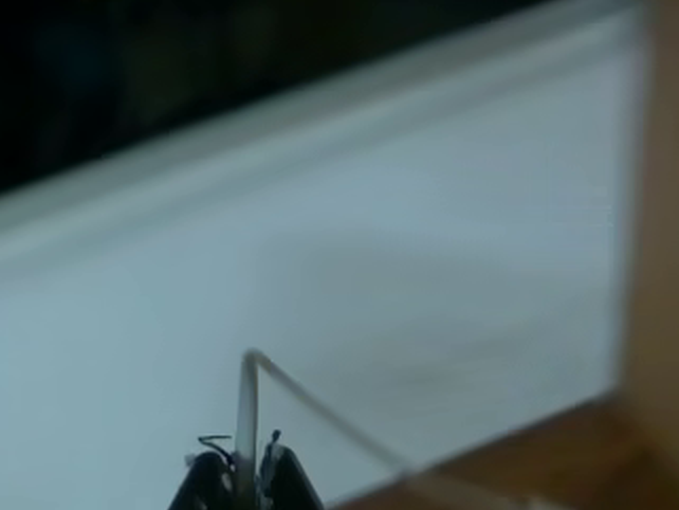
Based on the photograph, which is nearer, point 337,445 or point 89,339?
point 89,339

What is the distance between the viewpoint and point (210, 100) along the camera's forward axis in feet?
1.460

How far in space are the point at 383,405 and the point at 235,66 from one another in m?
0.312

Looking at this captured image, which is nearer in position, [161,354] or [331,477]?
[161,354]

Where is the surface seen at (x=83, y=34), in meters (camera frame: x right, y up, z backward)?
(-0.155, 0.134, -0.399)

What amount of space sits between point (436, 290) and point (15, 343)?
0.311 meters

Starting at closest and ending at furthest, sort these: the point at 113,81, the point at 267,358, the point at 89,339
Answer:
the point at 113,81 < the point at 89,339 < the point at 267,358

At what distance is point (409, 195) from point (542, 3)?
0.156 meters

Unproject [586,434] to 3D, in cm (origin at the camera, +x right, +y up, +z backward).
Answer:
(22.5, -16.7, -67.5)

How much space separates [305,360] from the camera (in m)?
0.534

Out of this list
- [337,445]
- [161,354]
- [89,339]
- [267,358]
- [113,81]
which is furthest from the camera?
[337,445]

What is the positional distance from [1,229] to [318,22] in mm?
240

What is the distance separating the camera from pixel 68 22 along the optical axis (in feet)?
1.287

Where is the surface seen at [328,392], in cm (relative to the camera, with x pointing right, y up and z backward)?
(-1.0, -11.2, -56.3)

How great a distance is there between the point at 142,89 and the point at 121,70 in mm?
18

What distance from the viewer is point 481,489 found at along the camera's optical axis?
0.642 meters

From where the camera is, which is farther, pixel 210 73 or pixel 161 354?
pixel 161 354

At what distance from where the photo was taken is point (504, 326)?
1.960ft

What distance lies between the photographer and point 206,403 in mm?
518

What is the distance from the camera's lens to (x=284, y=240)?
1.530 ft

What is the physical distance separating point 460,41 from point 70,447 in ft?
1.317

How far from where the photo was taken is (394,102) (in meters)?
0.453

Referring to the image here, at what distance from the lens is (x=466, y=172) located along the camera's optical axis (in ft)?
1.623
